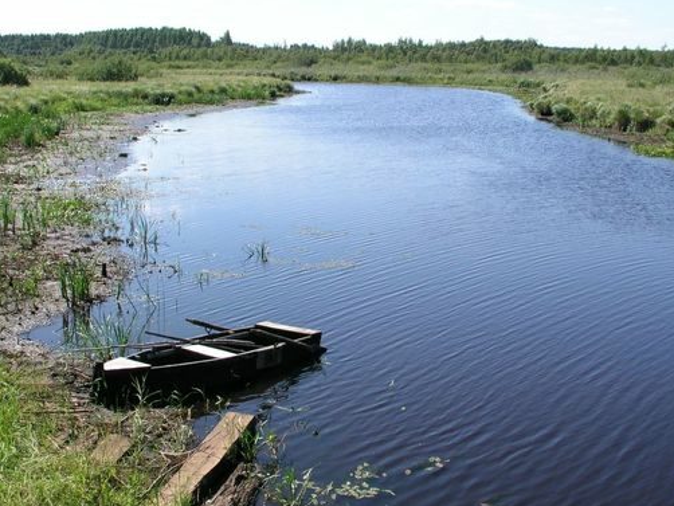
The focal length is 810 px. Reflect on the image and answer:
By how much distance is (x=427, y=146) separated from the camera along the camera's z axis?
40.8m

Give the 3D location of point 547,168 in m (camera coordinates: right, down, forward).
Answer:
(8.46, -3.41, 32.91)

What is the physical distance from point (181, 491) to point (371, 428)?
129 inches

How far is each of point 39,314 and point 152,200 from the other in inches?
439

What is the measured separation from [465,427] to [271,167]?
75.9 ft

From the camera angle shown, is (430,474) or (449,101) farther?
(449,101)

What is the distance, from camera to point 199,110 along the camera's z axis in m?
59.7

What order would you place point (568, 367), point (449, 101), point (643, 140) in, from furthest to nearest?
point (449, 101)
point (643, 140)
point (568, 367)

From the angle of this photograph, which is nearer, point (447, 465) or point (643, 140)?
point (447, 465)

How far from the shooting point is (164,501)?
7.72 m

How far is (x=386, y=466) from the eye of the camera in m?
9.55

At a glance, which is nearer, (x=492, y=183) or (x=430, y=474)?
(x=430, y=474)

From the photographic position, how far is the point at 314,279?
1699 centimetres

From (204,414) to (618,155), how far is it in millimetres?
30192

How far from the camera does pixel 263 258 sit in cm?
1851

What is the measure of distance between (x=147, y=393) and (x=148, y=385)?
0.12 m

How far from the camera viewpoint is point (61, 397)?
10.5 metres

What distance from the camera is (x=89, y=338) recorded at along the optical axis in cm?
1293

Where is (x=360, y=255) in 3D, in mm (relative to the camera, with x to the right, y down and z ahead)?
(544, 62, 18943)

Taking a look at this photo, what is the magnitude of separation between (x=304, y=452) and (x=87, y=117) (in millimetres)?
41643

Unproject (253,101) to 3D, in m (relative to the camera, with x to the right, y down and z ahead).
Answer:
(-7.35, -13.27, 70.70)

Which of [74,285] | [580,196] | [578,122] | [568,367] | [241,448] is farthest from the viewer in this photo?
[578,122]

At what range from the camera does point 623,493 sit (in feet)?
29.9
